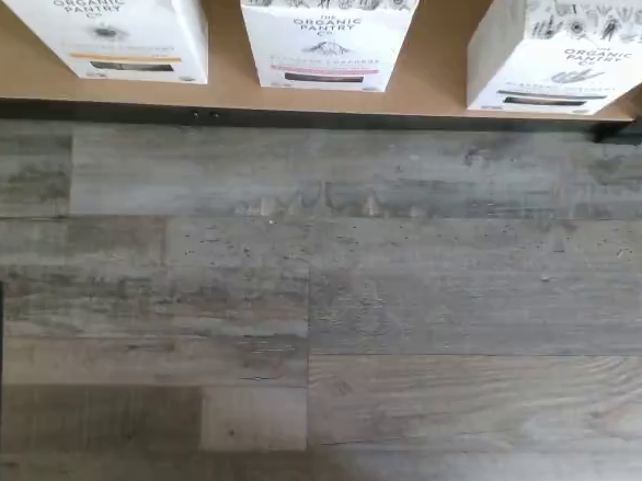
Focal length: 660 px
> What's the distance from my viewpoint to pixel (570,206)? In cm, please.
Around 69.9 cm
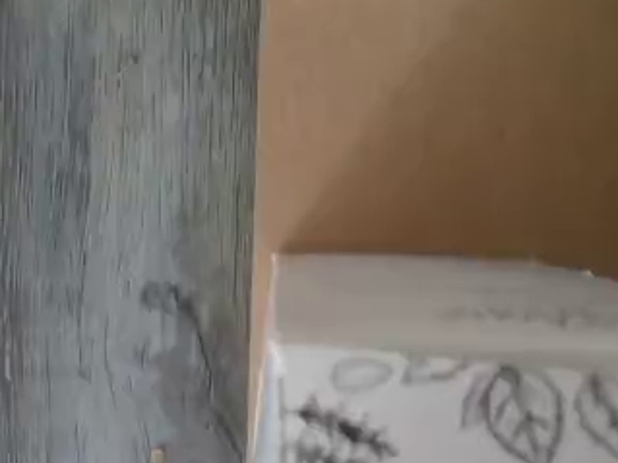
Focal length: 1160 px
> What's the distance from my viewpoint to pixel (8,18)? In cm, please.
Around 35.4 cm
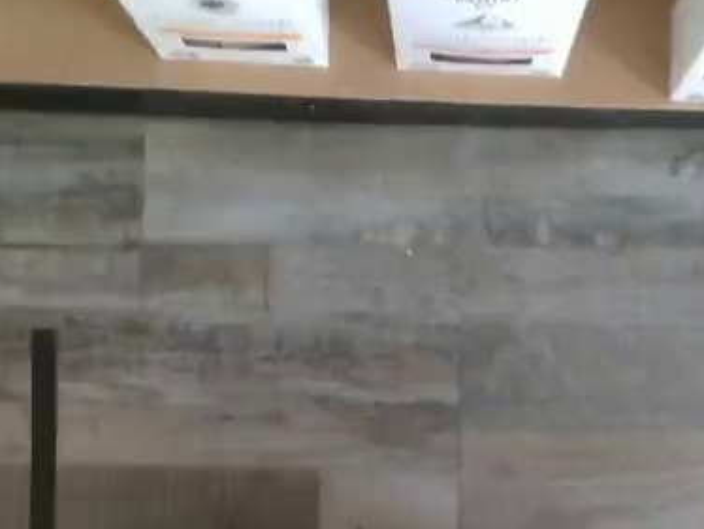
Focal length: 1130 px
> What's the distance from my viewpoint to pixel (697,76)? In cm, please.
Around 75.4 cm
